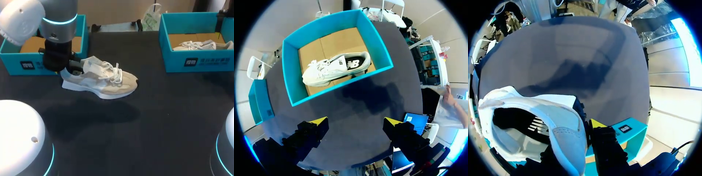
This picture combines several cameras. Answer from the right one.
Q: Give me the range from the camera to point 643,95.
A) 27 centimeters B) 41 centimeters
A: B)
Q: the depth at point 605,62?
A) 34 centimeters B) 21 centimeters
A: A)
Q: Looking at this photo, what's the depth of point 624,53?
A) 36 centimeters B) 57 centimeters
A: A)
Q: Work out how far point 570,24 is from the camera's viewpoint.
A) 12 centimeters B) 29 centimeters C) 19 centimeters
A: B)
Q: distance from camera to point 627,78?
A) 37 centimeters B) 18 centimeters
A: A)
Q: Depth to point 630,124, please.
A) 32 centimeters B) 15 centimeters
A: A)
